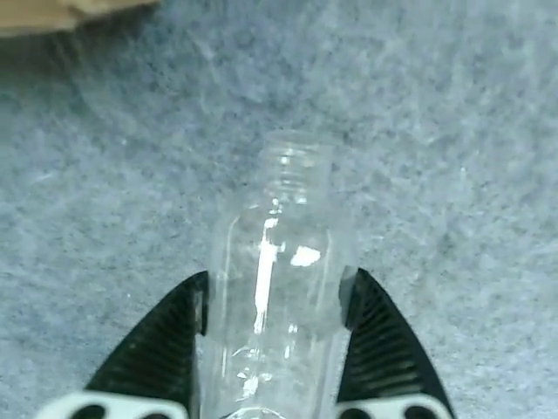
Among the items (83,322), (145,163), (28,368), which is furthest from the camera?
(28,368)

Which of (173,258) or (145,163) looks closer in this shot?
(145,163)

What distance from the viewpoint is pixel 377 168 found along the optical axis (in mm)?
126

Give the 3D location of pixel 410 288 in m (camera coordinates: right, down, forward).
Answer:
(0.047, 0.030, 0.151)

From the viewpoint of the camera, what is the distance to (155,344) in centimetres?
9.0

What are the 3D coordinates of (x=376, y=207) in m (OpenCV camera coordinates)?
(0.030, -0.001, 0.134)

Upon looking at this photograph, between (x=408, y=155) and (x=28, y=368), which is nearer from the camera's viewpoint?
(x=408, y=155)

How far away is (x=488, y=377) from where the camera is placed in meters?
0.175

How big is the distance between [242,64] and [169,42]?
21mm

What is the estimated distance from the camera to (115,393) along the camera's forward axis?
7.6 centimetres

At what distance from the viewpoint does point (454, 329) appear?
16.1 cm

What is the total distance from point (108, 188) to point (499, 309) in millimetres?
153

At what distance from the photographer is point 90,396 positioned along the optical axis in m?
0.072

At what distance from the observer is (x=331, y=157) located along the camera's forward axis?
12.5 cm

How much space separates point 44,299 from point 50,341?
0.093ft

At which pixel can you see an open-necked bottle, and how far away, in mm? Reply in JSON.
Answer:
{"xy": [283, 205], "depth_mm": 127}

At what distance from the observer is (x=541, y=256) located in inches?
5.47

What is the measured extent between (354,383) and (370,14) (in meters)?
0.091
